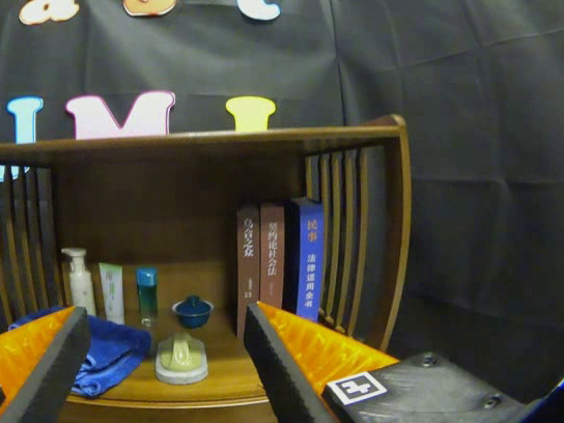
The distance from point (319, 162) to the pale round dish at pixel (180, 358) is 431 millimeters.
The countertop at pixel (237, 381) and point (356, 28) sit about 1215 millimeters from each other.
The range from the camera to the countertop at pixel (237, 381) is 423 millimeters.
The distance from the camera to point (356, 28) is 1036 millimeters.
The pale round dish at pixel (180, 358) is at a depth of 409 millimeters.
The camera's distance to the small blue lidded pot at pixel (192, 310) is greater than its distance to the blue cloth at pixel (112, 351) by 187 millimeters.
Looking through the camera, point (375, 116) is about 1035 millimeters away.
